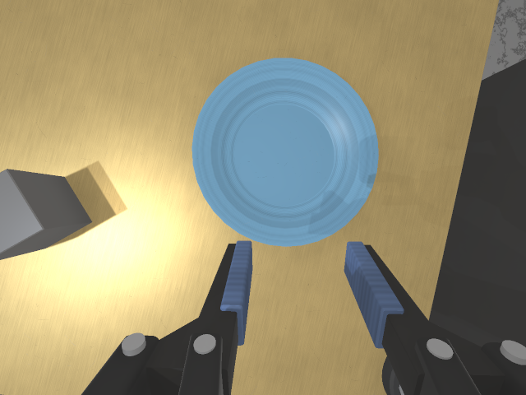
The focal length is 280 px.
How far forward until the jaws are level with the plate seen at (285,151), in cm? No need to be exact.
24

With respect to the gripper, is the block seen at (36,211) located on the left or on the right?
left

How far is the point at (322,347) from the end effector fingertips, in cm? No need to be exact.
28

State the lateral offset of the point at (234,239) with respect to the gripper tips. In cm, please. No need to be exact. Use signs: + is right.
-5

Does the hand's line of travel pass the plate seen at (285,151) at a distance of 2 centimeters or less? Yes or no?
yes

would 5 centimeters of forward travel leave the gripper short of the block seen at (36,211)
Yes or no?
yes

